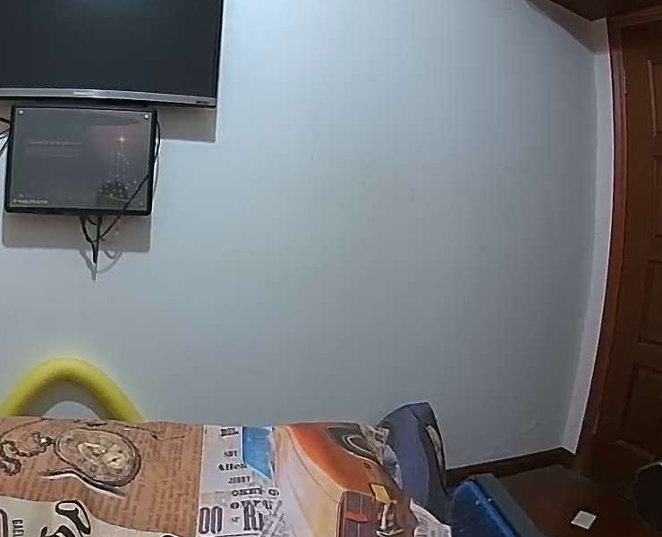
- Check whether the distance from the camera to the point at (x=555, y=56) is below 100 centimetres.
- no
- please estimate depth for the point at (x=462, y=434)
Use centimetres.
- I'd say 204.1 centimetres.
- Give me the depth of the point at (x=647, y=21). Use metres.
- Looks like 1.914 metres.
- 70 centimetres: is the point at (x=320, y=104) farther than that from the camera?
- yes
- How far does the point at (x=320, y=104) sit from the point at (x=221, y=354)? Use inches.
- Estimated: 32.1 inches.
